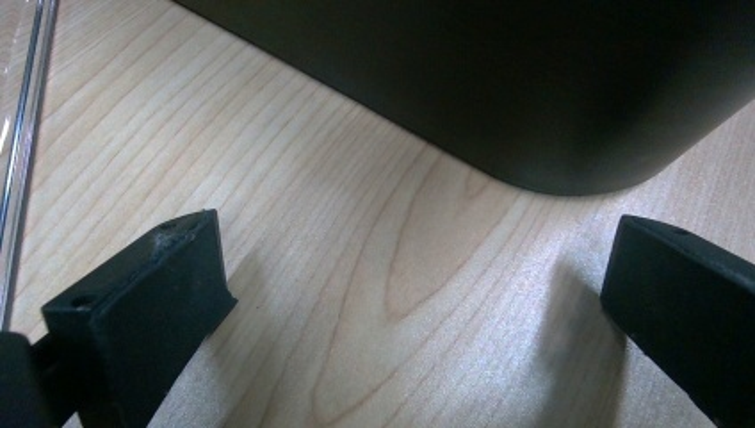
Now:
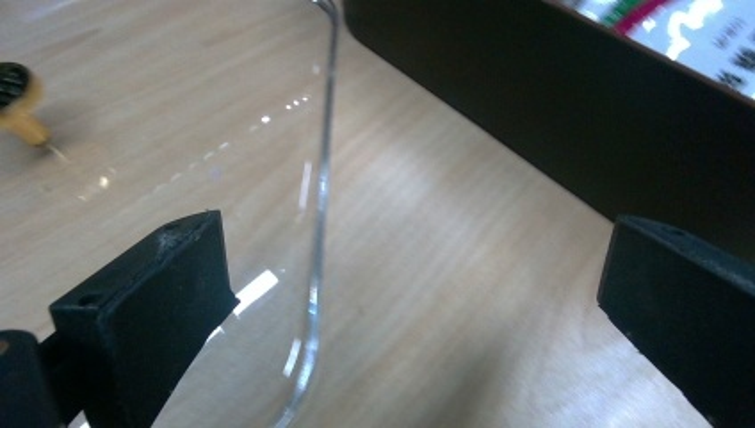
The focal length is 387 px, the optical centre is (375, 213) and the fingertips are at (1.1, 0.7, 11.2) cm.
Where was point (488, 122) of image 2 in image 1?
[267, 41]
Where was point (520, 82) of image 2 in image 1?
out of view
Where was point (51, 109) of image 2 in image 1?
out of view
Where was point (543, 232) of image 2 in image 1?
[336, 169]
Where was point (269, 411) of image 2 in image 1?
out of view
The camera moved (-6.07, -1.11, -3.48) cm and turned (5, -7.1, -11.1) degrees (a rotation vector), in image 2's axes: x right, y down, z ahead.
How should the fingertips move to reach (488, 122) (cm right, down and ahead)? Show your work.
Same point in image 1: (267, 41)
Lens distortion: small
With the camera's turn undone = (267, 41) rotated by (-5, 7.1, 11.1) degrees = (349, 71)
Disparity in x = 349 − 488 = -139 px
Pixels from centre = 349 − 375 = -26 px
Depth = (focal length × move right − pixels from centre × move ahead) / disparity = (387 × (-6.07) − (-26) × (-3.48)) / (-139) = (-2349.09 − 90.48) / (-139) = -2439.57 / (-139) = 17.6 cm
Right of the camera = (x − centre x) × depth / focal length = (488 − 375) × 17.6 / 387 = 5.1 cm
Down from the camera = (y − centre y) × depth / focal length = (122 − 213) × 17.6 / 387 = -4.1 cm
Offset = (right, down, depth) − fingertips = (5.1, -4.1, 17.6) − (1.1, 0.7, 11.2) = (4.0, -4.8, 6.4) cm
Would closing now pinch that exact spot? no
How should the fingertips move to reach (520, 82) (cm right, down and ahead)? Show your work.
Same point in image 1: out of view, so can't triangulate
Estimated depth ≈ 14.1 cm
Right of the camera = (x − centre x) × depth / focal length = (520 − 375) × 14.1 / 387 = 5.3 cm
Down from the camera = (y − centre y) × depth / focal length = (82 − 213) × 14.1 / 387 = -4.8 cm
Offset = (right, down, depth) − fingertips = (5.3, -4.8, 14.1) − (1.1, 0.7, 11.2) = (4.2, -5.5, 2.9) cm
Would closing now pinch that exact spot? no
